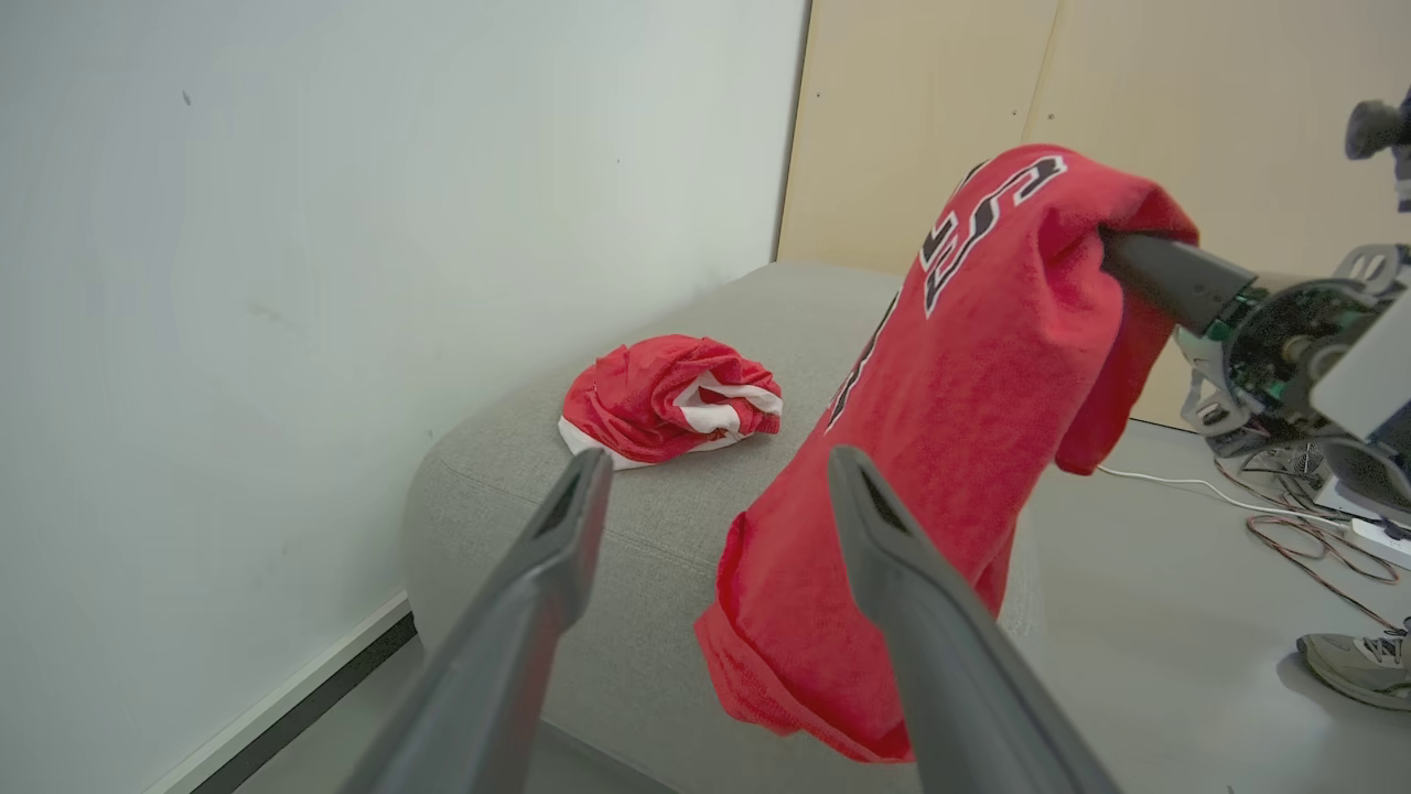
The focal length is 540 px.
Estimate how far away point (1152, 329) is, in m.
0.20
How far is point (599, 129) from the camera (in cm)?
78.1
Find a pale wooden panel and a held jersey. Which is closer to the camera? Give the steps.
Pale wooden panel: pixel (936, 100), depth ≈ 133.8 cm
Held jersey: pixel (969, 375), depth ≈ 18.2 cm
Depths: 18.2 < 133.8
Answer: held jersey
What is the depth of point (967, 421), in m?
0.18
